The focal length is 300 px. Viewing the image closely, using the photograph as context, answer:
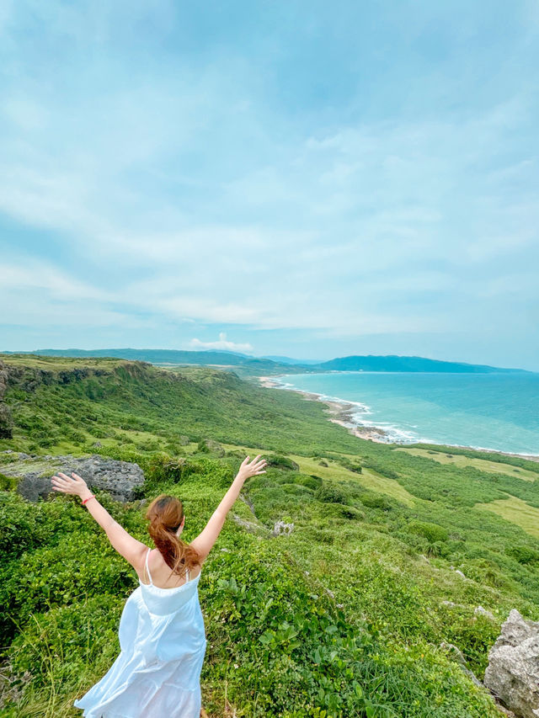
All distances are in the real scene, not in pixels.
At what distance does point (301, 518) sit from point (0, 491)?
15.2 metres

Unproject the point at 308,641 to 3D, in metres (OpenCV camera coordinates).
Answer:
(0.66, 4.79, 5.02)

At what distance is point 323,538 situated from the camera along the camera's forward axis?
14.9 metres

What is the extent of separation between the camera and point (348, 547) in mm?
13391

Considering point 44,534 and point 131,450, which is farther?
point 131,450

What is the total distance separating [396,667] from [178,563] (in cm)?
476

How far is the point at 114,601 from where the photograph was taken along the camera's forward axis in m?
6.04

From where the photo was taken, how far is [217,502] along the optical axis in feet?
47.7

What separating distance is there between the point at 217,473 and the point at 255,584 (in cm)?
1376

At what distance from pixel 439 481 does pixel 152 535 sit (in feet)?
202

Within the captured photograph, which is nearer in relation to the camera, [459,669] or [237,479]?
[237,479]

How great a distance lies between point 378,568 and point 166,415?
61.9 metres

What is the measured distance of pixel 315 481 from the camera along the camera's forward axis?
30.8m

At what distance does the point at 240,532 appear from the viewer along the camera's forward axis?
11.5 meters

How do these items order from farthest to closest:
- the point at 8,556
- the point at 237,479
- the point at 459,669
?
1. the point at 8,556
2. the point at 459,669
3. the point at 237,479

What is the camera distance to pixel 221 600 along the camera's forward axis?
18.6 ft

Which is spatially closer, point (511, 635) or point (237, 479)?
point (237, 479)

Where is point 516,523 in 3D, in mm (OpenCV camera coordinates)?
(31214, 20845, 37438)

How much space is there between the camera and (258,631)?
5117 mm

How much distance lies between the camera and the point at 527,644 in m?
6.18

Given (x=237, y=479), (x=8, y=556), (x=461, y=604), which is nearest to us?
(x=237, y=479)

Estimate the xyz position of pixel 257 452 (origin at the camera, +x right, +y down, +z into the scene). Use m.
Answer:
(-1.93, 14.79, 46.91)

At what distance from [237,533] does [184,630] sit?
28.2 feet
